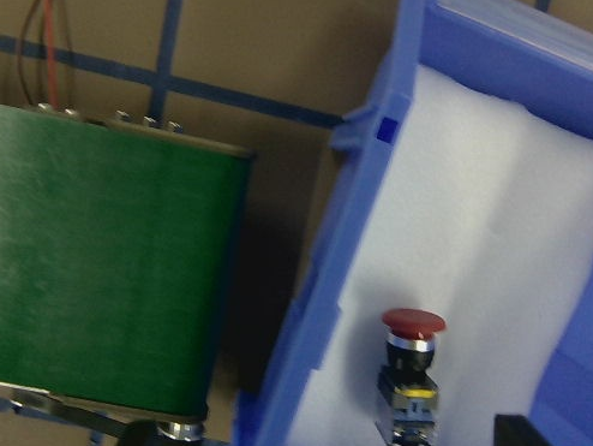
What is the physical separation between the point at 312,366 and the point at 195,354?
9.2 cm

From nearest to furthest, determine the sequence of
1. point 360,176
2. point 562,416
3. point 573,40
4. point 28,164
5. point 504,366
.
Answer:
1. point 360,176
2. point 28,164
3. point 573,40
4. point 562,416
5. point 504,366

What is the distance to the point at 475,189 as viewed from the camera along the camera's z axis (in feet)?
1.179

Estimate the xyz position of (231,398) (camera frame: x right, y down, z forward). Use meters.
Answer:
(-0.046, 0.124, 0.393)

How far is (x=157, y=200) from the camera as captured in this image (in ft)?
0.990

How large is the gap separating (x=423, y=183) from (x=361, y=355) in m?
0.118

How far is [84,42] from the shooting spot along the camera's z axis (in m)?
0.358

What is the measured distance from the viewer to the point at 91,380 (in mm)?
312

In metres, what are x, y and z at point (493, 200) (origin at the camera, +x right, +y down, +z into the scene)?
(0.126, -0.015, 0.361)

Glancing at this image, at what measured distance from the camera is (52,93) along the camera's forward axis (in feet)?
1.180

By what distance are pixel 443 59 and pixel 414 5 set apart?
5.9cm

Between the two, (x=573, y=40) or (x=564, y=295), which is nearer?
(x=573, y=40)

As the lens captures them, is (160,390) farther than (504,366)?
No

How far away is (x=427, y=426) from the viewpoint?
337mm

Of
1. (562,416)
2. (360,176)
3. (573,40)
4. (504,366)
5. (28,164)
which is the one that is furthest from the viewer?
(504,366)

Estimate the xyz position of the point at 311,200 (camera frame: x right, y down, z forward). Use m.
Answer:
(0.010, -0.016, 0.381)

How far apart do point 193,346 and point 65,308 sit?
74 millimetres

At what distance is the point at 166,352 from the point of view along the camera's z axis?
0.314 metres

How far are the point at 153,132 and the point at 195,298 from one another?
9.4 cm

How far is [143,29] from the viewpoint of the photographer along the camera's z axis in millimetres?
359

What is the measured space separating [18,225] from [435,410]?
0.859 ft

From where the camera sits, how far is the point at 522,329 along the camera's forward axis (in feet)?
1.226

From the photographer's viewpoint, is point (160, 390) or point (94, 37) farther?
point (94, 37)
